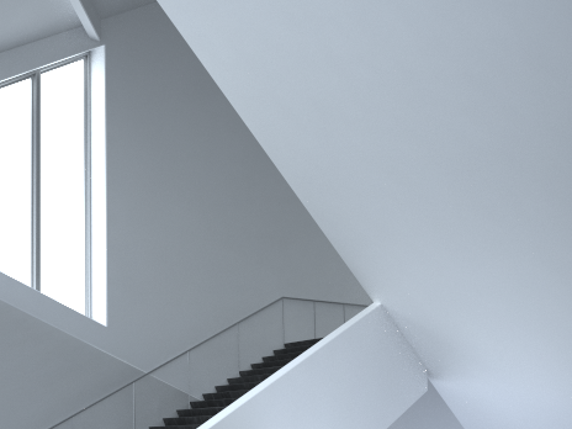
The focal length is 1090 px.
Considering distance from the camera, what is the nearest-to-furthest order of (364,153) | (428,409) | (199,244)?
(364,153) < (199,244) < (428,409)

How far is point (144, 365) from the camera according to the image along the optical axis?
2244 cm

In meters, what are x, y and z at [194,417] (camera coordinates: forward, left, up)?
(21.32, 1.81, -3.99)

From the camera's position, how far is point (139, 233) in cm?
2290

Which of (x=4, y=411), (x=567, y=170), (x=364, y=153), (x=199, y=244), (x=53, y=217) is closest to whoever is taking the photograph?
(x=567, y=170)

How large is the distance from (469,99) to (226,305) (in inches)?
526

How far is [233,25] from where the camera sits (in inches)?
566

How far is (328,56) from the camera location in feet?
43.6

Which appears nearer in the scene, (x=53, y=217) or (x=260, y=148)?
(x=53, y=217)

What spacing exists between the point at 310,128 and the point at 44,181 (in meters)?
8.56

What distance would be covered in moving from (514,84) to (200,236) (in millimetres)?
13842

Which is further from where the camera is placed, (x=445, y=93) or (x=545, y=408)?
(x=545, y=408)

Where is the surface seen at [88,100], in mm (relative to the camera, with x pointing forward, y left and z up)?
(23111, 4120, 2361)

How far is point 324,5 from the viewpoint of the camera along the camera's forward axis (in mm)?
12432

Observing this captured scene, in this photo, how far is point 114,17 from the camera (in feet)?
76.5

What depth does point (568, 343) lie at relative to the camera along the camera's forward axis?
15.1 meters

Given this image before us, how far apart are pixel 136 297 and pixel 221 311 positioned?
242cm

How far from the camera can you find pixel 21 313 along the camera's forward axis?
2048 centimetres

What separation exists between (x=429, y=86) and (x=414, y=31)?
34.2 inches

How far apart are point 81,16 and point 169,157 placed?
12.2 feet

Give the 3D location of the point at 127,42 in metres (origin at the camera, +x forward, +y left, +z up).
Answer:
(23.49, 3.34, 3.61)

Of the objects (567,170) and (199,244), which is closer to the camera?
(567,170)

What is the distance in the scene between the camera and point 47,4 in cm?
2086
